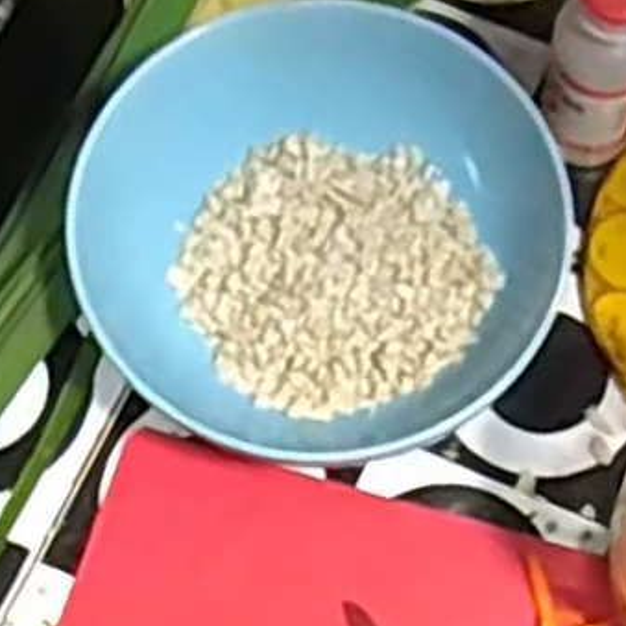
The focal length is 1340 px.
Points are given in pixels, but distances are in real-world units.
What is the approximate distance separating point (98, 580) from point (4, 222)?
0.15 m

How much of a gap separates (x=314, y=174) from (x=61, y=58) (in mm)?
105

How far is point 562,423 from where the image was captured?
51.8 cm

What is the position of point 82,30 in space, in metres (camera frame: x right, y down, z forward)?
(-0.088, -0.109, 0.544)

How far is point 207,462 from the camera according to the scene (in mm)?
521

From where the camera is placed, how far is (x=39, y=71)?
52.3 cm

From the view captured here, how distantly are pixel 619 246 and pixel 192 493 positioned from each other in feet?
0.64

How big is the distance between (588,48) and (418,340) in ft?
0.40

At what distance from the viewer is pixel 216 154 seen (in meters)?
0.53

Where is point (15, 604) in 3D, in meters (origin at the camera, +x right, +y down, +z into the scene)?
(-0.111, 0.110, 0.510)

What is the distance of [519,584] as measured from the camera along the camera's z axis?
49.2 centimetres

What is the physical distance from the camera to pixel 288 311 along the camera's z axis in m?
0.51

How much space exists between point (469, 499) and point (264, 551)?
0.266 ft

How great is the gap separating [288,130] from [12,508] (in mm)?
180

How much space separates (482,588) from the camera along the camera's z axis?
492mm

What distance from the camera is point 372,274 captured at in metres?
0.51

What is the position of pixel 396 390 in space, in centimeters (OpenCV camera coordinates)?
(3.1, 2.9, 50.2)

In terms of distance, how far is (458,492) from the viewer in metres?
0.51
